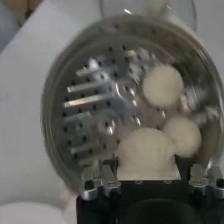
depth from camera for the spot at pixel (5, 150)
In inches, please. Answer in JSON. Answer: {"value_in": 17.8}
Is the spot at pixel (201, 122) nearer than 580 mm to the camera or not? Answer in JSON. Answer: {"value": true}
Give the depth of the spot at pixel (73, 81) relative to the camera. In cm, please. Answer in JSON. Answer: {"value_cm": 33.9}
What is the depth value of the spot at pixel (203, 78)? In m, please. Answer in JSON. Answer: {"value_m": 0.352}
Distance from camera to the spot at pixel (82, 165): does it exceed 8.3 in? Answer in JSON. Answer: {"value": true}
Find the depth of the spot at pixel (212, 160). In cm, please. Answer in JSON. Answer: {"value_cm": 32.5}
